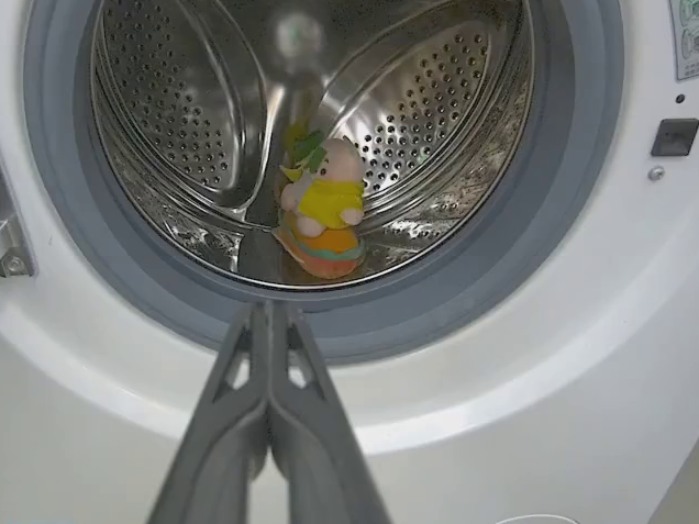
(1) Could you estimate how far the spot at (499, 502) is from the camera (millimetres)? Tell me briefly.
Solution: About 480mm from the camera.
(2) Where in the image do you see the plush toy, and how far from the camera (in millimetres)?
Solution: (325, 219), 635mm
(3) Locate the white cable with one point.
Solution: I can't find the white cable in this picture.
